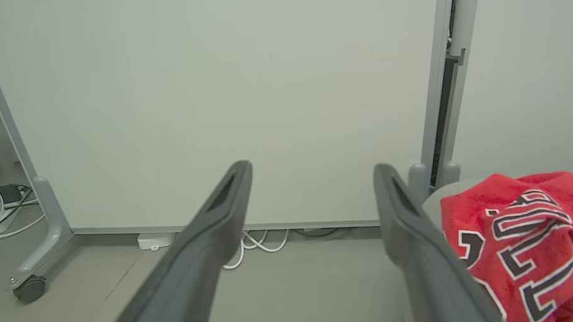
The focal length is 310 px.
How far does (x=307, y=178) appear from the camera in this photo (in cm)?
76.1

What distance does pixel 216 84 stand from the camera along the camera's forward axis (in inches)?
26.72

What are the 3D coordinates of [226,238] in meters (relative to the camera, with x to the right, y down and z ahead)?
(-0.016, 0.021, 0.085)

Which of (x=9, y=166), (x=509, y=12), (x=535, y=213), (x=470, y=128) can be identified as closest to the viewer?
(x=535, y=213)

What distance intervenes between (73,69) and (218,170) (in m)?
0.378

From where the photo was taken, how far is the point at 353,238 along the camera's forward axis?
0.860 metres

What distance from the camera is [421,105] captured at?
25.64 inches

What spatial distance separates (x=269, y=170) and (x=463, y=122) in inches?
18.21

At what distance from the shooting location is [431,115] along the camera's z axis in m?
0.659

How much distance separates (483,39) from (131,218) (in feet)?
3.104

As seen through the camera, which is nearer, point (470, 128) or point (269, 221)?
point (470, 128)

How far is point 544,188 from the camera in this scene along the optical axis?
0.238 metres

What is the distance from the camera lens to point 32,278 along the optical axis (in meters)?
0.777

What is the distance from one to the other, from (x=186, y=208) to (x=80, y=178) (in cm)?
27.5

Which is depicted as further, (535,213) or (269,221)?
(269,221)

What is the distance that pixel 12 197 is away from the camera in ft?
3.913

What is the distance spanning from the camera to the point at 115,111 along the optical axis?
0.732 m

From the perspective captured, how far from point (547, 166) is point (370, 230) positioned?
1.547ft

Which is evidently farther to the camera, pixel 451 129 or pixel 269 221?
pixel 269 221

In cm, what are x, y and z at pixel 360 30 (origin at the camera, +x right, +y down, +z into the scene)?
(14.5, -26.0, 59.9)

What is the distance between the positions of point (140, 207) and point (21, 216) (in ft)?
2.056

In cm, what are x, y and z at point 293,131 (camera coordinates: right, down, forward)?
(1.6, -6.7, 70.9)

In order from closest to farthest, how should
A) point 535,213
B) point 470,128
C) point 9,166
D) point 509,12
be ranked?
point 535,213 → point 509,12 → point 470,128 → point 9,166
